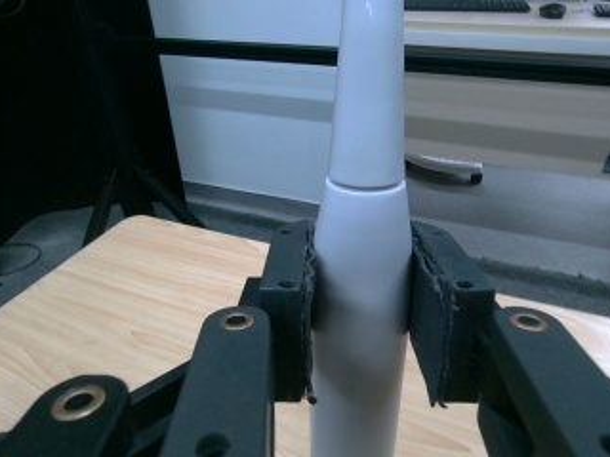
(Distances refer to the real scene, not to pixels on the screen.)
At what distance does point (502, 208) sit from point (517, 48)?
71.0cm

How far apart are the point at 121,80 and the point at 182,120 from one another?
37.8 cm

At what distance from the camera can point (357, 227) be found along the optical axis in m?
0.085

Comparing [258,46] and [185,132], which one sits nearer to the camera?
[258,46]

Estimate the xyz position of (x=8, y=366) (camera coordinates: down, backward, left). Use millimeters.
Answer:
(128, -390, 273)

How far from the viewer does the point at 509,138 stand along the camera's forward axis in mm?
1230

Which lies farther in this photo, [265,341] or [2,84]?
[2,84]

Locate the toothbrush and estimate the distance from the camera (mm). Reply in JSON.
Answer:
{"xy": [359, 238], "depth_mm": 85}

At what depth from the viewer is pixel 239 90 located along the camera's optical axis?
4.757ft

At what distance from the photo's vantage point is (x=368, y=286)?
8.8 cm

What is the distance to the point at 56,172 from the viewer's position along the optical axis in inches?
58.16

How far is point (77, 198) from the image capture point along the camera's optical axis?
1.572 meters

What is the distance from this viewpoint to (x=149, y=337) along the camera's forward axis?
41.2 cm

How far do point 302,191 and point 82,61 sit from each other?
801 millimetres

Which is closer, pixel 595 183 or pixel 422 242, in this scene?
pixel 422 242

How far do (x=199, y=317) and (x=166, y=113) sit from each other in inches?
36.77

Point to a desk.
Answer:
(588, 58)

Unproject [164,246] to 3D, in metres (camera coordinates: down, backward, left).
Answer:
(0.023, -0.537, 0.179)

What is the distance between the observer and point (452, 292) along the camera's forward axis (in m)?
0.073
